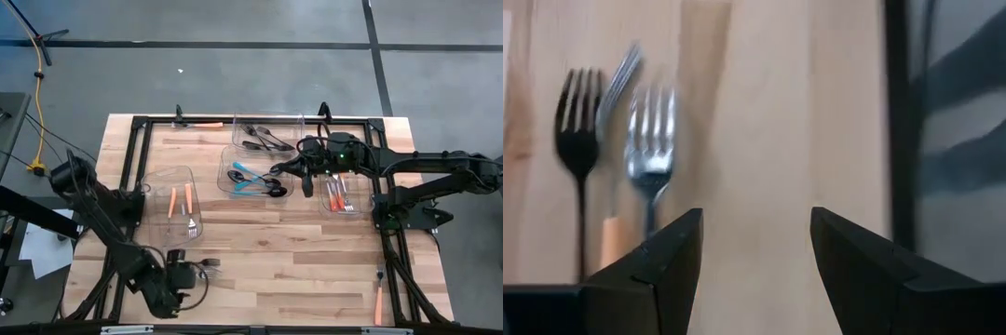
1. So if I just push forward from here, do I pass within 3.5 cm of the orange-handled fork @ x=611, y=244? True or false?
False.
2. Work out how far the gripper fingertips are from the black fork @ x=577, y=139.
~11 cm.
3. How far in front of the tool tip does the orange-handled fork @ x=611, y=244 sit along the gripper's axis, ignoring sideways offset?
~4 cm.
